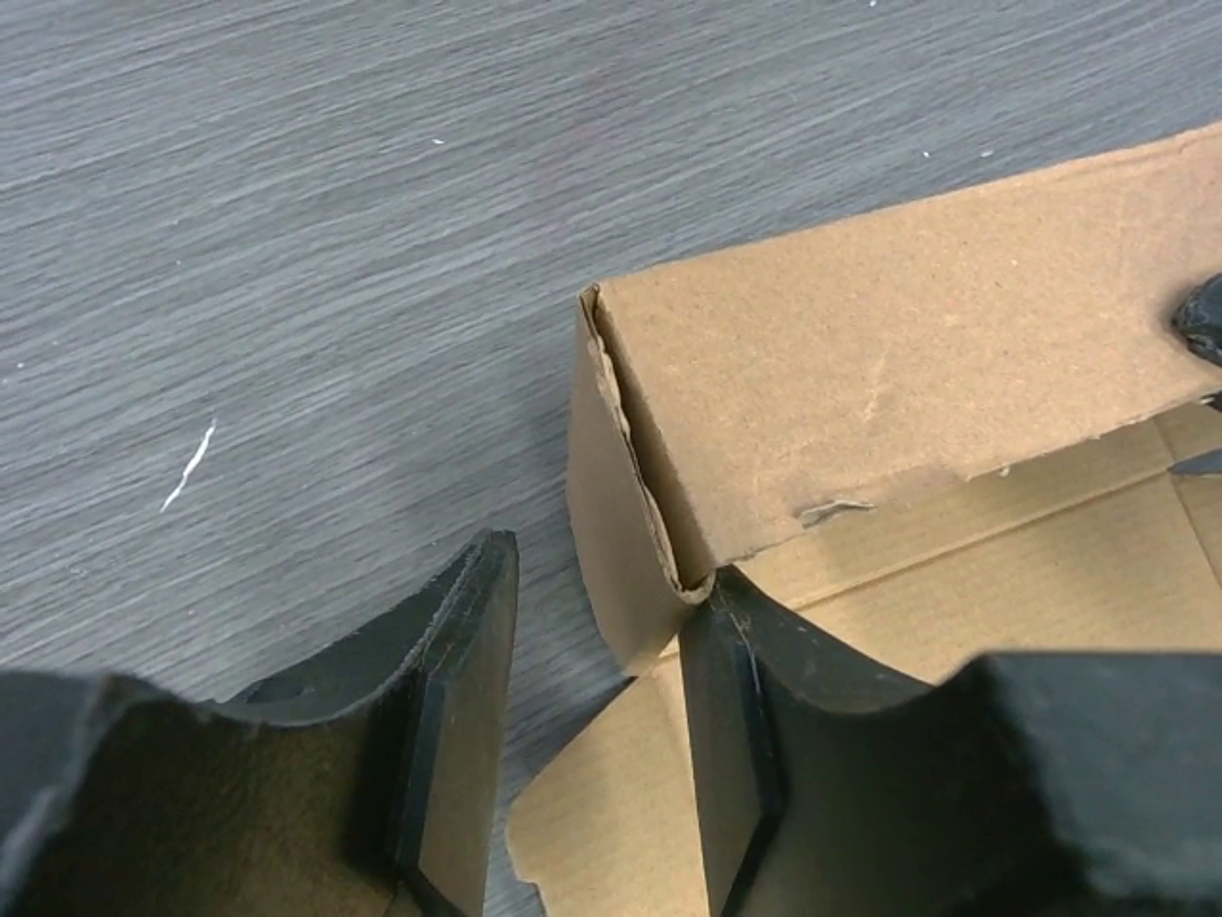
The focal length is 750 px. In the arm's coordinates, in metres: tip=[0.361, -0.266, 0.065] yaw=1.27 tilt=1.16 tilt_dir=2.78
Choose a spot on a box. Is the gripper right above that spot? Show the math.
Box: at (919, 411)
Going straight down, the gripper lands at: (596, 554)
Error right in the image ≈ 0.045 m
Error up in the image ≈ 0.015 m
Image right, in the arm's axes = (cos(yaw), sin(yaw)) = (cos(1.27), sin(1.27)) = (0.296, 0.955)
Image up, in the arm's axes = (-sin(yaw), cos(yaw)) = (-0.955, 0.296)
Move = error right × image right + error up × image up = 0.045 × (0.296, 0.955) + 0.015 × (-0.955, 0.296) = (-0.001, 0.047) m
Goal = tip + move = (0.361, -0.266) + (-0.001, 0.047) = (0.360, -0.219) m
Distance to move = √((-0.001)² + 0.047²) = 0.047 m
Lined up (within 0.02 m)? 0.047 ≥ 0.02, so no
